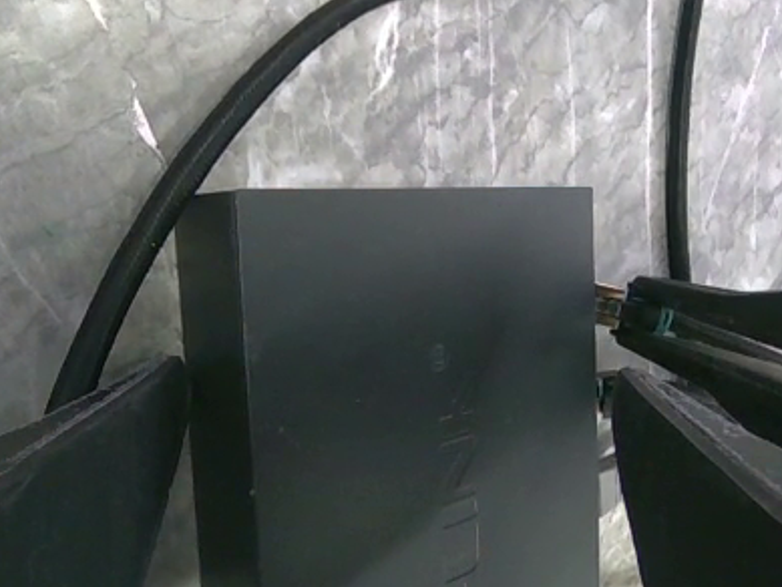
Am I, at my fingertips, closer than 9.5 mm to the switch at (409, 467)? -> no
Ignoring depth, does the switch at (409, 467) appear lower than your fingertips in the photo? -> yes
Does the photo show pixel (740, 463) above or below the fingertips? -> below
